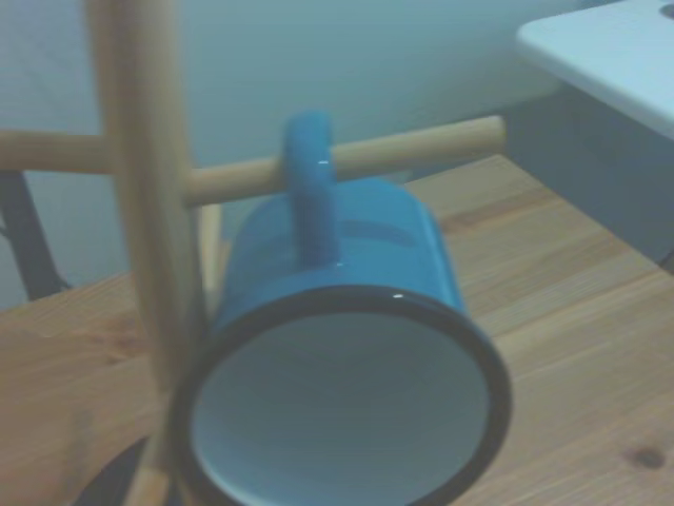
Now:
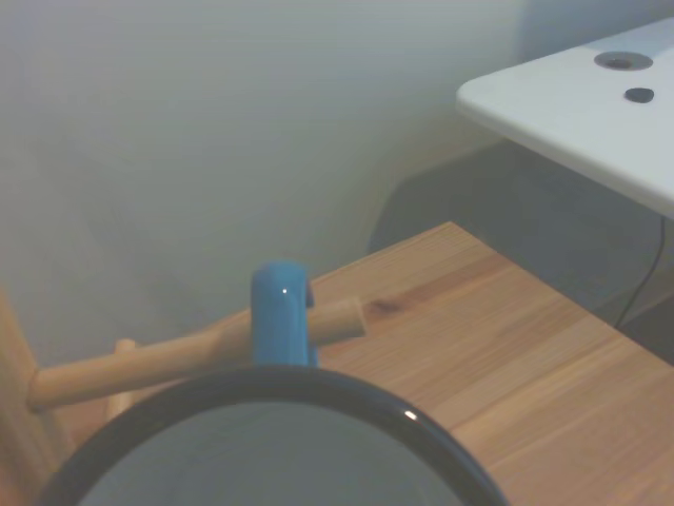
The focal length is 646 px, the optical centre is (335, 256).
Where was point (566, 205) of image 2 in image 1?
[608, 164]
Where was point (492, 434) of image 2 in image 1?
[526, 347]
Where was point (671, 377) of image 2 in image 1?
out of view
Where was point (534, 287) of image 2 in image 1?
[578, 220]
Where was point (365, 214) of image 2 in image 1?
hidden
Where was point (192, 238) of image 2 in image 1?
[237, 159]
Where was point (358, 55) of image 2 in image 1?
out of view
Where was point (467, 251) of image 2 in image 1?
[514, 183]
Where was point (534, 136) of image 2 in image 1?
[590, 80]
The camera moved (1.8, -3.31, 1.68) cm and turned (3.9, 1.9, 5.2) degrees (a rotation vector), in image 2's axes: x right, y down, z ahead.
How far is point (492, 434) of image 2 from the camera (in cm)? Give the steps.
In image 1: (526, 347)
Lens distortion: small
Corrected for the turn = (526, 347) rotated by (-3.9, -1.9, -5.2) degrees = (514, 374)
Shift in y = 374 - 434 = -60 px
Pixels from centre = 374 - 256 = 118 px
Depth = (focal length * move down - pixels from centre * move ahead) / shift = (646 * (-3.31) - 118 * 1.68) / (-60) = (-2138.26 - 198.24) / (-60) = -2336.5 / (-60) = 38.9 cm
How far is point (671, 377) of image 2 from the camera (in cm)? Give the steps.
In image 1: out of view, so can't triangulate
Depth by eye ≈ 41.6 cm
